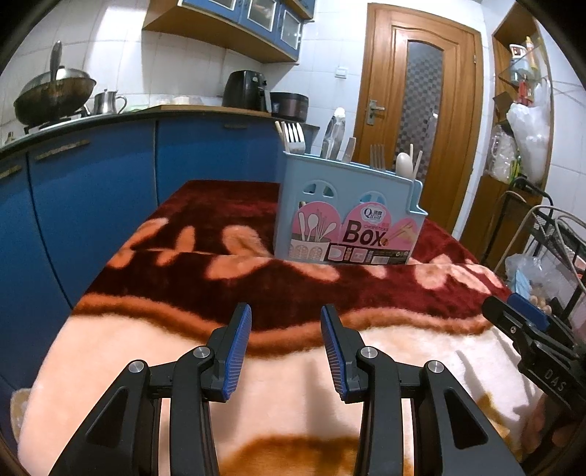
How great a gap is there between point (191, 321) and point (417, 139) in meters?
1.591

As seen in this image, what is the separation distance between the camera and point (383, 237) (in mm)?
249

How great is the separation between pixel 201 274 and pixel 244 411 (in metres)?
0.137

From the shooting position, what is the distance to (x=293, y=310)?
183 millimetres

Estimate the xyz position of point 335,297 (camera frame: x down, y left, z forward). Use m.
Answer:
(0.043, -0.043, 0.201)

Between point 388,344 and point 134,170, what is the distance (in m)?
0.665

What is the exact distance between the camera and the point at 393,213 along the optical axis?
0.774ft

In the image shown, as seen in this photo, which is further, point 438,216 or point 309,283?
point 438,216

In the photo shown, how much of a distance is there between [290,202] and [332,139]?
10.1 centimetres

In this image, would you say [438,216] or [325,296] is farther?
[438,216]

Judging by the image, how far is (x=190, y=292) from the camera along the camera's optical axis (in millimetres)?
185

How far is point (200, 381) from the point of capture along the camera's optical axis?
63 mm

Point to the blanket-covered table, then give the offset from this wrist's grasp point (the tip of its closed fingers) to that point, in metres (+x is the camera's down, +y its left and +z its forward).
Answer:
(147,348), offset (0.035, 0.101, -0.003)

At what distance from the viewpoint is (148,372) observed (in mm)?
63

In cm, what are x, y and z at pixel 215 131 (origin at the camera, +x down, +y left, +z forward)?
(-42.6, 26.1, 70.0)

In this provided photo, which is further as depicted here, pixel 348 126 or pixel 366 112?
pixel 348 126

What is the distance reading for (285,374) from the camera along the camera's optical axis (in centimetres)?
13.2

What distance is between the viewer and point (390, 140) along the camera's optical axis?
1261 mm
